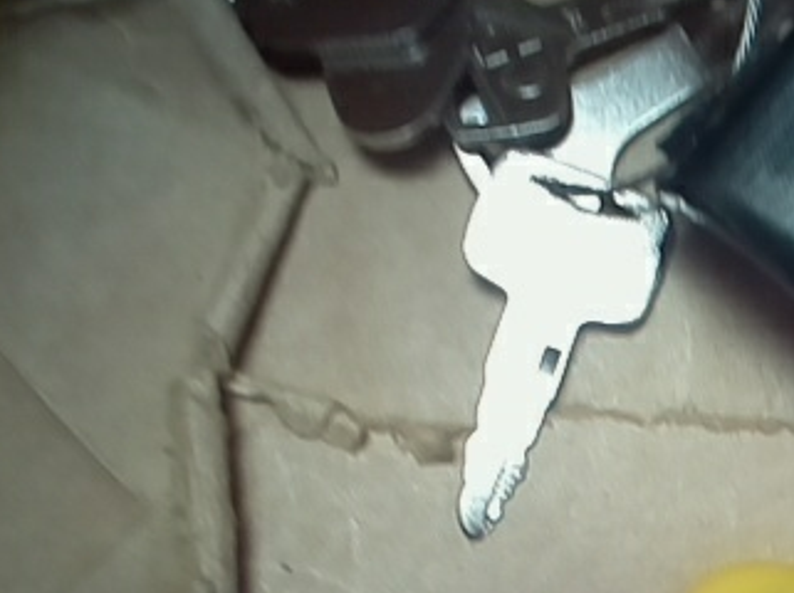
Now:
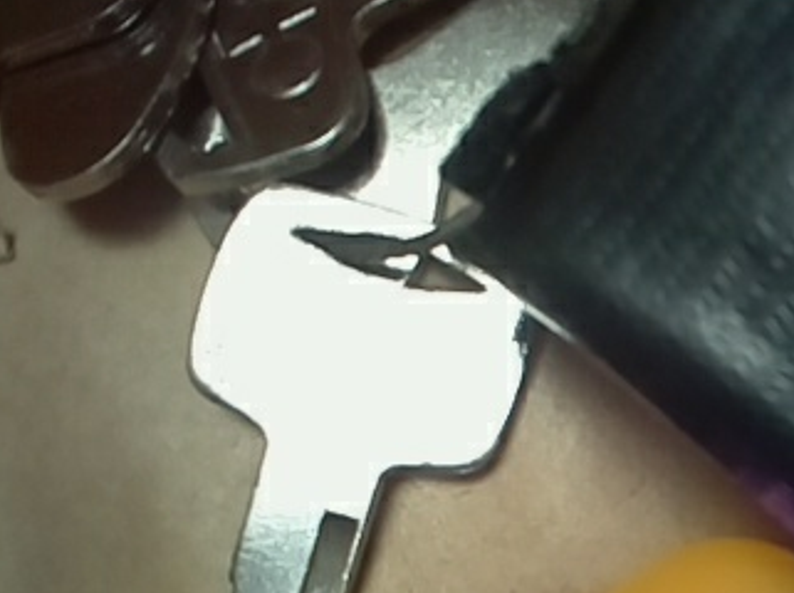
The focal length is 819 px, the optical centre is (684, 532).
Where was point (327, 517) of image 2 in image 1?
[547, 350]
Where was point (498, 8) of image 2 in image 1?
[652, 54]
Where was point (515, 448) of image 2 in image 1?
[659, 316]
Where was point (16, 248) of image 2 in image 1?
[338, 174]
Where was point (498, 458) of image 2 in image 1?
[649, 320]
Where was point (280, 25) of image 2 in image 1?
[520, 52]
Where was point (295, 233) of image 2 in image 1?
[532, 178]
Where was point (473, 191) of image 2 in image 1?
[678, 154]
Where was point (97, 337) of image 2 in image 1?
[395, 234]
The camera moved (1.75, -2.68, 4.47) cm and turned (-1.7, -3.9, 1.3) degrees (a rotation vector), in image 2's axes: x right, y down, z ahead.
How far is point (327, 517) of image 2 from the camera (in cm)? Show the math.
In image 1: (547, 350)
Lens distortion: small
With the camera's turn undone = (547, 350) rotated by (1.7, 3.9, -1.3) degrees = (599, 329)
Shift in x = 599 - 327 = 272 px
Pixels from centre = 599 - 684 = -85 px
Depth = (focal length * move right - pixels from centre * move ahead) / shift = (819 * 1.75 - (-85) * 4.47) / 272 = (1433.25 - (-379.95)) / 272 = 1813.2 / 272 = 6.7 cm
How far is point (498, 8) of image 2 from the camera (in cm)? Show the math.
In image 1: (652, 54)
Lens distortion: too large to triangulate
Estimated depth ≈ 6.8 cm
